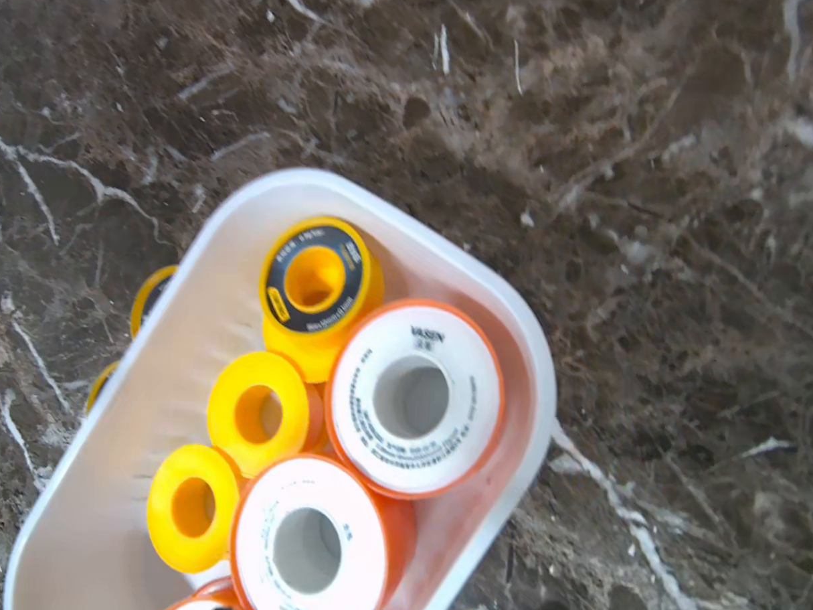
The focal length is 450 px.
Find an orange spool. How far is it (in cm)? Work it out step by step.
Position in the image: (322, 537)
Edge pixels: (237, 514), (388, 601)
Size in the image = sqrt((388 - 237)^2 + (601 - 514)^2) = 174 px
Physical size: about 7.2 cm
Distance = focal length * physical size / size in the image = 450 * 7.2 / 174 = 18.6 cm
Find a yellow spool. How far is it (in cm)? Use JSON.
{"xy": [193, 498], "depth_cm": 23.4}
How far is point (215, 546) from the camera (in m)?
0.22
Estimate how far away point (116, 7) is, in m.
0.32
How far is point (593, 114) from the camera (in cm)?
21.9
